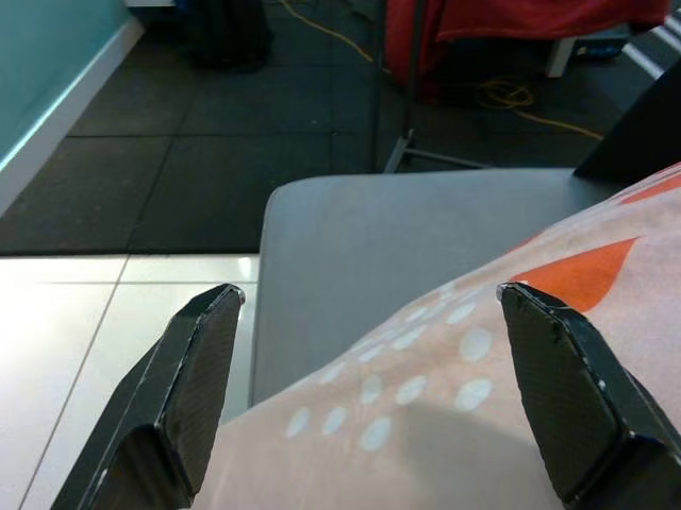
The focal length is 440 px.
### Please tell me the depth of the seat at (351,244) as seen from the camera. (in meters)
0.53 meters.

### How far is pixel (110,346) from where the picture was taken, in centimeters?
85 centimeters.

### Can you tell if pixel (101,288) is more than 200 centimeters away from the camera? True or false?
False.

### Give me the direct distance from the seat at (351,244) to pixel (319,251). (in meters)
0.04 meters.

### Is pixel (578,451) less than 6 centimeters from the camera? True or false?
False.

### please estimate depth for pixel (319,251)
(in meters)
0.53 meters.

